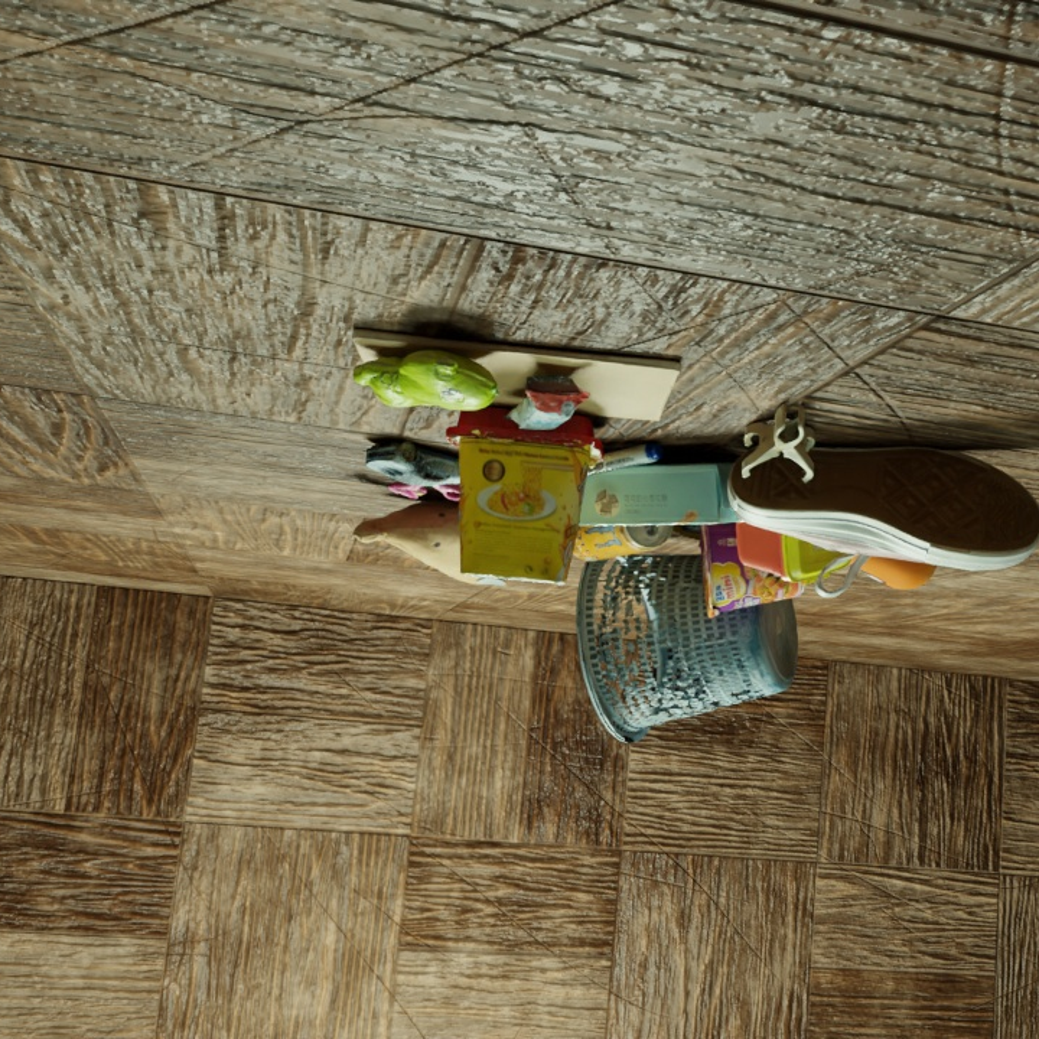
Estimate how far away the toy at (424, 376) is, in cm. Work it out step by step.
Opposite edges: (352, 375), (496, 383)
True size ≈ 9.2 cm
Size in pixels = √((496 - 352)² + (383 - 375)²) = 144 px
Focal length ≈ 1320 px
Distance from the camera = focal length × true size / size in pixels = 1320 × 9.2 / 144 = 84.3 cm
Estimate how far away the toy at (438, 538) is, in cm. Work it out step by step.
Opposite edges: (361, 522), (504, 582)
True size ≈ 16.8 cm
Size in pixels = √((504 - 361)² + (582 - 522)²) = 155 px
Distance from the camera = focal length × true size / size in pixels = 1320 × 16.8 / 155 = 143.1 cm
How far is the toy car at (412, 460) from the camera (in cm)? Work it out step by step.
Opposite edges: (364, 454), (459, 473)
True size ≈ 8.6 cm
Size in pixels = √((459 - 364)² + (473 - 454)²) = 97 px
Distance from the camera = focal length × true size / size in pixels = 1320 × 8.6 / 97 = 117.0 cm
